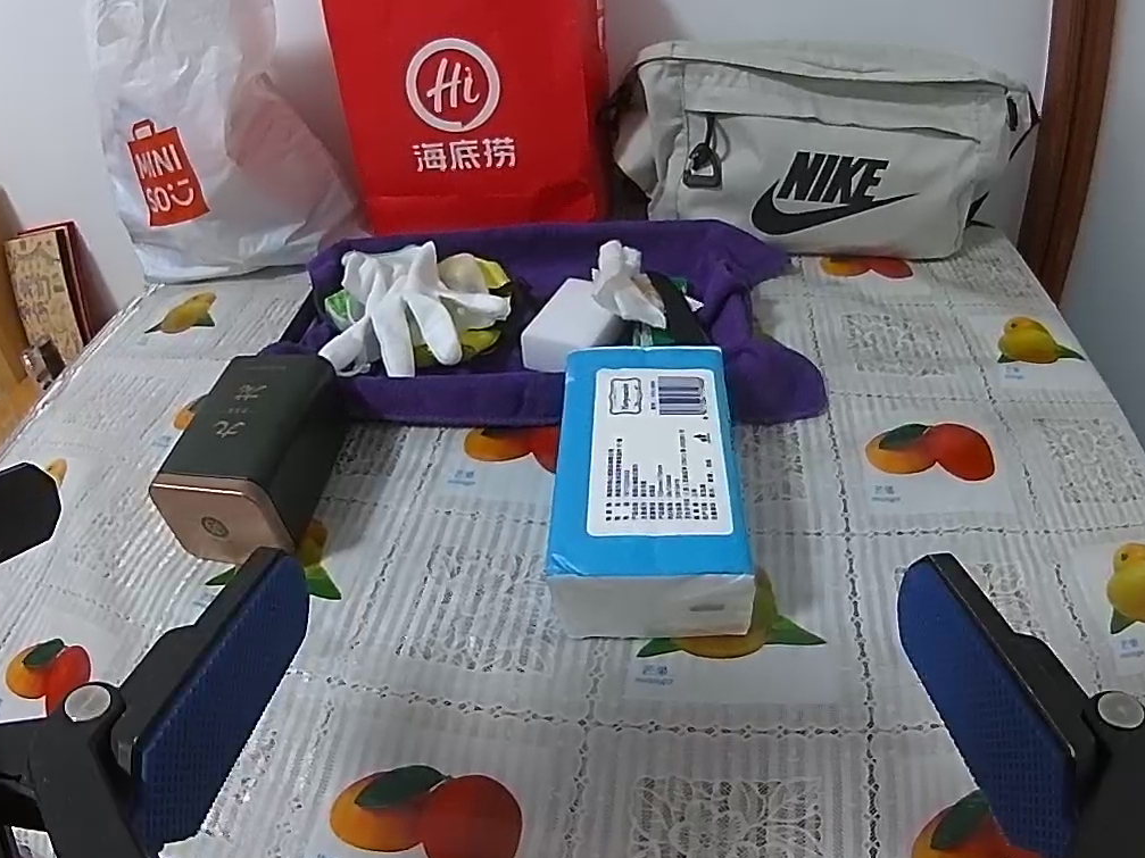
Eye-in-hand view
With the blue tissue pack near x=654, y=481 as the destination, does the grey waist bag near x=819, y=151 travel closer to the camera or farther from the camera? Answer: Closer
Holding the camera still, in which sideways direction must the grey waist bag near x=819, y=151 be moved to be centred in the image? Answer: Left
Taking the grey waist bag near x=819, y=151 as the starting point, is the blue tissue pack near x=654, y=481 up or down in the frame? Answer: Down
Would the blue tissue pack near x=654, y=481 be too wide to fit between fingers spread 20 cm apart? (Y/N) Answer: N
